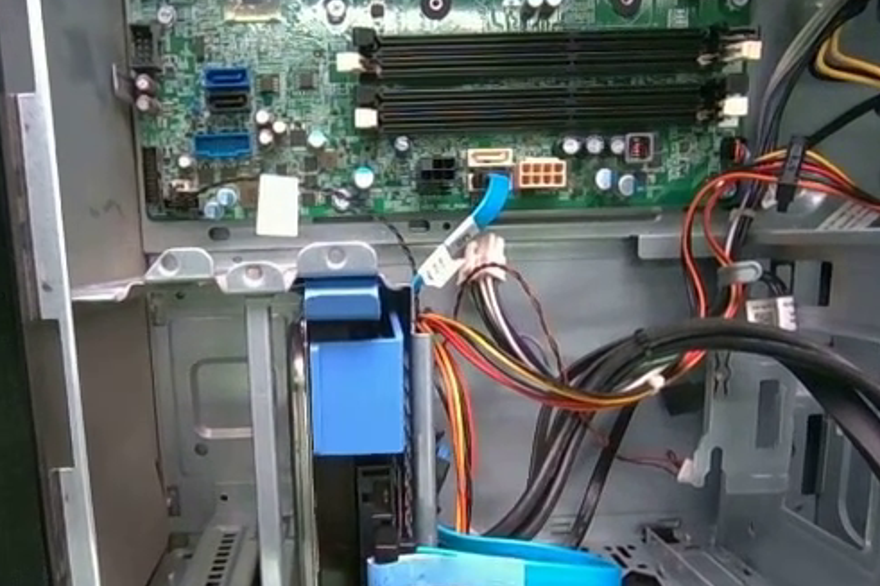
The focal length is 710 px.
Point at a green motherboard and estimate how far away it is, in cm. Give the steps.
Pixel: (499, 51)
Opposite edges: (133, 78), (742, 78)
Size in pixels = 742 - 133 = 609 px
True size ≈ 23.2 cm
Depth = focal length × true size / size in pixels = 710 × 23.2 / 609 = 27.0 cm
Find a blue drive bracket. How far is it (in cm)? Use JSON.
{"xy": [491, 565], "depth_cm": 16.1}
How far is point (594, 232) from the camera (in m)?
0.302
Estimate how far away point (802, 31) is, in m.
0.274
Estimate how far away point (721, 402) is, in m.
0.263
